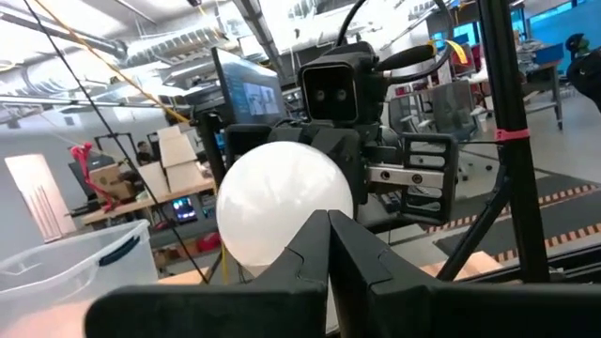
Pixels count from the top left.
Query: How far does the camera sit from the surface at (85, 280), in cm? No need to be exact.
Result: 60 cm, roughly.
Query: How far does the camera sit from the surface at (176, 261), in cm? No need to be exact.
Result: 233 cm, roughly.
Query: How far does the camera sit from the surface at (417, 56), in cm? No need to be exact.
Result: 25 cm, roughly.
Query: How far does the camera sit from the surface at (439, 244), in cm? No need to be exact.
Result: 215 cm, roughly.
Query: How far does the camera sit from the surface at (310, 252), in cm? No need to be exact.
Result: 7 cm, roughly.
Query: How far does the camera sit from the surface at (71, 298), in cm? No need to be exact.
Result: 58 cm, roughly.
